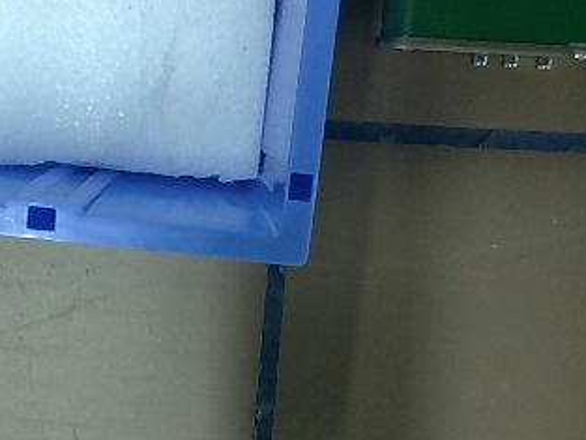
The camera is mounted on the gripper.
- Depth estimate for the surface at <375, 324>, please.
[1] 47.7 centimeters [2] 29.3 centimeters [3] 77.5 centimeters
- 1
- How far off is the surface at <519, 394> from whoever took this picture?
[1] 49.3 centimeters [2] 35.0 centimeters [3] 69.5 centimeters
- 1
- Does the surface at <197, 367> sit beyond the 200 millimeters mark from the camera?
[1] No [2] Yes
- 2
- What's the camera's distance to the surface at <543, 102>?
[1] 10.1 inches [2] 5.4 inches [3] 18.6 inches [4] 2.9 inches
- 3
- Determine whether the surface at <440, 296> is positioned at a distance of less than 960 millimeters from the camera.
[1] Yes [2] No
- 1
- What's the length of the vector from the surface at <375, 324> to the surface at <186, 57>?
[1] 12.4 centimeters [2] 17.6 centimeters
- 2
